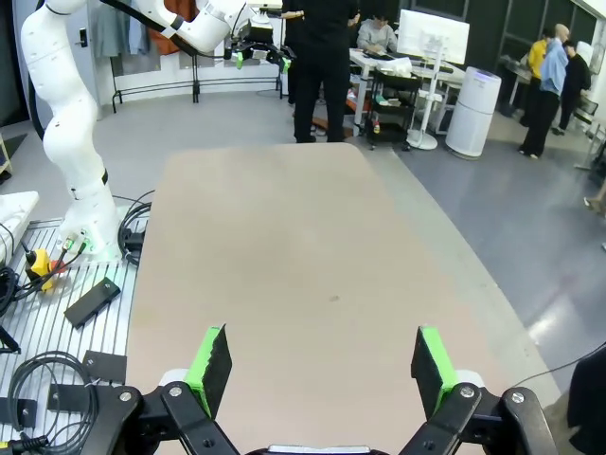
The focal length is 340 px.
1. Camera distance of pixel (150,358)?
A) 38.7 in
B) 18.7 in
B
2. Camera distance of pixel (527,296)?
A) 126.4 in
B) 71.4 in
B
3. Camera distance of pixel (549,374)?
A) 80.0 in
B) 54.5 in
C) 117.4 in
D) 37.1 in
B
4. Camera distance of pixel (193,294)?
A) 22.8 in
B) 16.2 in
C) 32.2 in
A
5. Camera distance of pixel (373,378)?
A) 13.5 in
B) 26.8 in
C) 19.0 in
C
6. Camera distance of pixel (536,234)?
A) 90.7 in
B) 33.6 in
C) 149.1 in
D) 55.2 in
A
